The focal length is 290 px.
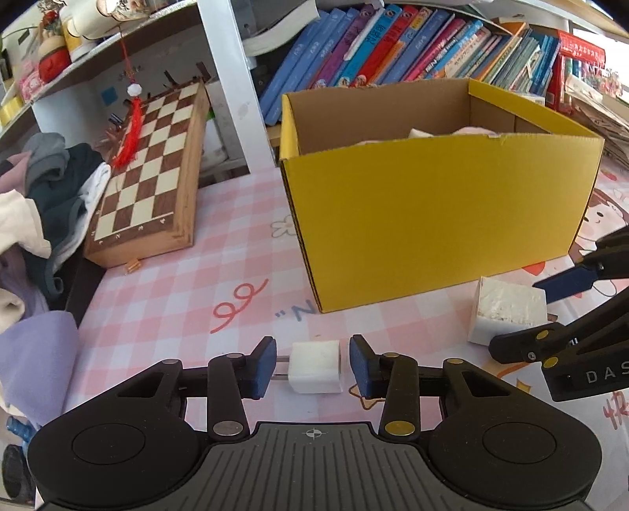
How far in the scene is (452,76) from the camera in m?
0.394

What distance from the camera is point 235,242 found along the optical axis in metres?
0.293

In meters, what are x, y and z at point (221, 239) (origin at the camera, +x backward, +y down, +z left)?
(-0.303, -0.034, 0.101)

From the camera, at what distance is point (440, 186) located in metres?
0.143

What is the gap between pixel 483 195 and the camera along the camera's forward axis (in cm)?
14.8

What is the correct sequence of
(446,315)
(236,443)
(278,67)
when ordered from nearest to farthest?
(236,443) < (446,315) < (278,67)

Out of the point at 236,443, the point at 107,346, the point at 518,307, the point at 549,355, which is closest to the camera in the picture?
the point at 236,443

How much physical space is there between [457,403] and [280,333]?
0.151m

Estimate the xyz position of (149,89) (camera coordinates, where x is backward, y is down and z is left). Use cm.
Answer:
(-51.7, -43.7, 39.8)

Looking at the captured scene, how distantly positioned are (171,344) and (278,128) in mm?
368

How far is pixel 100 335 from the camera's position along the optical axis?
0.232m

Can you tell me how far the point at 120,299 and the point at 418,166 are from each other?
0.998ft

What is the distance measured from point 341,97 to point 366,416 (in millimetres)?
308

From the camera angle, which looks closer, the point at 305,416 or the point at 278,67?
the point at 305,416

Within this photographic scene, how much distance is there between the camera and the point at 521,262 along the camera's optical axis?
19.6cm

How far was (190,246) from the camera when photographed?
0.302 m

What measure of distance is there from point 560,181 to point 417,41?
0.382 metres

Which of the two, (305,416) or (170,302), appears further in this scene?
(170,302)

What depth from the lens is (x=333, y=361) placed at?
15.3 centimetres

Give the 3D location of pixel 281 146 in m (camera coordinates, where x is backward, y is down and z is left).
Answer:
(-0.146, -0.067, 0.018)

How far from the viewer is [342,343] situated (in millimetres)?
191

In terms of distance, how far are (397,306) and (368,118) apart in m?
0.228

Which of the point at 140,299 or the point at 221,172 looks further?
the point at 221,172
